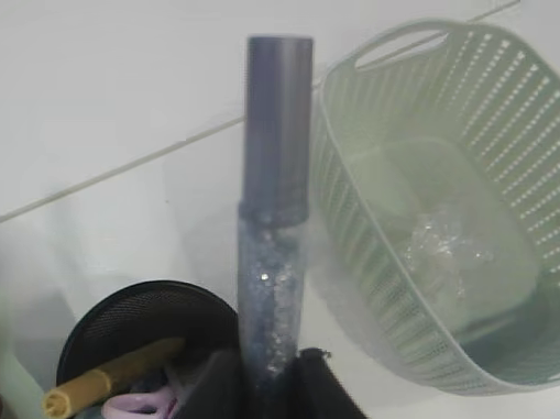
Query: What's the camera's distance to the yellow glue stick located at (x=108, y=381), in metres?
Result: 0.23
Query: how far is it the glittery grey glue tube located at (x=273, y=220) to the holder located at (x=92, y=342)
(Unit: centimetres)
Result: 17
